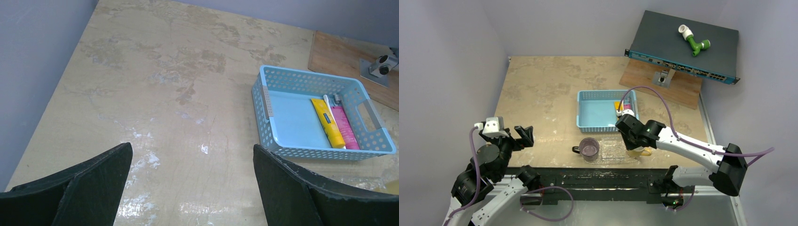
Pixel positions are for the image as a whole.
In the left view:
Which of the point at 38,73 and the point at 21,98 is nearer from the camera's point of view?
the point at 21,98

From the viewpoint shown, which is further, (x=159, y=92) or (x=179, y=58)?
(x=179, y=58)

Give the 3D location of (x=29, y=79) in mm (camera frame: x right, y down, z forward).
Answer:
(-343, -68, 400)

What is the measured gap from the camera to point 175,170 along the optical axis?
407mm

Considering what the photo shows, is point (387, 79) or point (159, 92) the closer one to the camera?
point (159, 92)

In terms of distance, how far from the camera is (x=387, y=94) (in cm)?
64.8

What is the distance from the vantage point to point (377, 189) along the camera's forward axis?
477mm

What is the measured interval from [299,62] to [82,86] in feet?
2.080

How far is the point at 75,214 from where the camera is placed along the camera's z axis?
0.267ft

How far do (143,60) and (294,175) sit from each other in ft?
1.690

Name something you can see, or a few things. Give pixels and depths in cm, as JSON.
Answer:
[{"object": "pink toothpaste", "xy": [347, 129], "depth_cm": 51.7}, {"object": "light-blue basket", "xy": [264, 101], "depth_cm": 44.4}, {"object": "yellow toothpaste", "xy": [328, 124], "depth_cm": 51.7}]

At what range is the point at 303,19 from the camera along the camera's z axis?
0.739 meters

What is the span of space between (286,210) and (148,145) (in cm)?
36.4

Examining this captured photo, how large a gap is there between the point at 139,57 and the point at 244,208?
1.433 feet

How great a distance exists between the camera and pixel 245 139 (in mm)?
475

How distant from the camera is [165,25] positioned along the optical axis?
0.617m

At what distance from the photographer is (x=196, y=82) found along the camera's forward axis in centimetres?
52.9

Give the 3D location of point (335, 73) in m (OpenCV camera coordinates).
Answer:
(0.427, -0.129, 0.646)
